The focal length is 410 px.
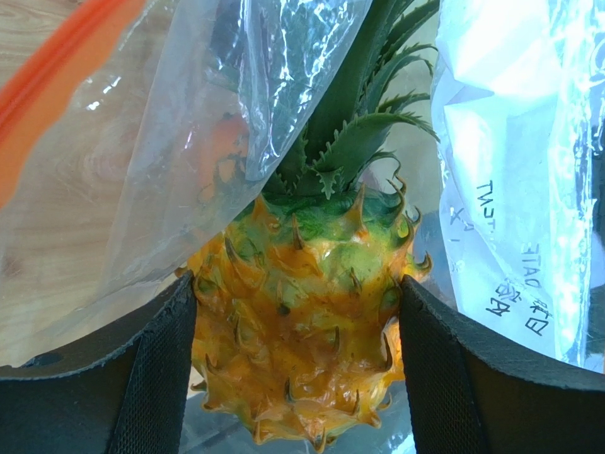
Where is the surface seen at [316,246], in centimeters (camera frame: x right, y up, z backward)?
(0.4, -0.5, -11.3)

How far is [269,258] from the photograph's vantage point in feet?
0.382

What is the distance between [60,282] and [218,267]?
16.0 centimetres

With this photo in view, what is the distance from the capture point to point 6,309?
8.52 inches

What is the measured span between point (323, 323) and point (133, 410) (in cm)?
5.4

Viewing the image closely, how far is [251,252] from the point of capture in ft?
0.392

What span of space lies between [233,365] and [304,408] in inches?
0.95

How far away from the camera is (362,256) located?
11.8cm

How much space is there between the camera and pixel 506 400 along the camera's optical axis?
0.063 m

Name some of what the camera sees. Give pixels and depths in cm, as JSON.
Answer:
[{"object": "pineapple", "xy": [302, 275], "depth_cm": 11.4}]

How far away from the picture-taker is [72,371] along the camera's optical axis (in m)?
0.061

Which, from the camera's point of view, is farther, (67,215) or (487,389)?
(67,215)

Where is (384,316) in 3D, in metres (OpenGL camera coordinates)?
(0.025, -0.027, -0.123)

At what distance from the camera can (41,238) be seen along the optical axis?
230mm

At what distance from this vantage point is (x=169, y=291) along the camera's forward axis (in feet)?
0.397

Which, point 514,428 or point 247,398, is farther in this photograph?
point 247,398

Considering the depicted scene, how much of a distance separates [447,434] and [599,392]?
53mm
